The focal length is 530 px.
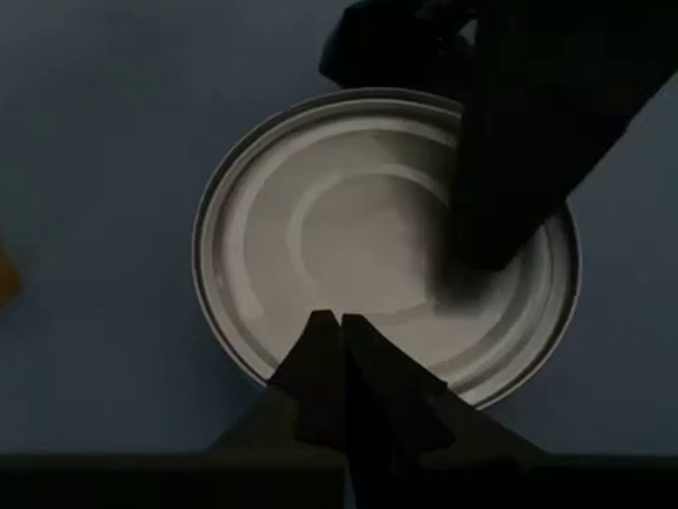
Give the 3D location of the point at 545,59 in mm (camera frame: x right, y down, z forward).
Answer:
(35, -33, 93)

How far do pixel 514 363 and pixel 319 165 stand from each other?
63 mm

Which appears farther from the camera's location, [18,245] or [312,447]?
[18,245]

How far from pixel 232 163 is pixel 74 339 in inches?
2.31

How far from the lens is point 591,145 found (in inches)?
3.93

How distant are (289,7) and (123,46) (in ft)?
0.255

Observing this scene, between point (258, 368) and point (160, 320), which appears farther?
point (160, 320)

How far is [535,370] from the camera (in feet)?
0.370

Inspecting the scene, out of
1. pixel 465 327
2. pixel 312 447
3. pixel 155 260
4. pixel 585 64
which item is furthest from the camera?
pixel 155 260

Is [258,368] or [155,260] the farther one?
[155,260]

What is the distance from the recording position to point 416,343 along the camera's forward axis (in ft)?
0.388

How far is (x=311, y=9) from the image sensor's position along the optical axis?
0.245m

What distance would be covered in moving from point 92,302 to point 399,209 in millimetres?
82

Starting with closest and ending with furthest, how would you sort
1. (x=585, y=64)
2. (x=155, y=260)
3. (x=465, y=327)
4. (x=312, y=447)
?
(x=312, y=447), (x=585, y=64), (x=465, y=327), (x=155, y=260)

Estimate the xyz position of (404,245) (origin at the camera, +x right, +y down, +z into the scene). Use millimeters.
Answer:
(15, -2, 127)

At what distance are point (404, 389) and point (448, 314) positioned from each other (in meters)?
0.049

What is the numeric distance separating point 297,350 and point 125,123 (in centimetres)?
13.3

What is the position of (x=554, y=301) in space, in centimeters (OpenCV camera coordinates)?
(4.6, 1.0, 12.0)

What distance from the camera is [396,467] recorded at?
67 millimetres

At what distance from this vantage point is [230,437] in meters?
0.061

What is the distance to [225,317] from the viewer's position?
0.111m

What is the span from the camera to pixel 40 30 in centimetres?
22.4

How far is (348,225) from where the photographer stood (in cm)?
12.7
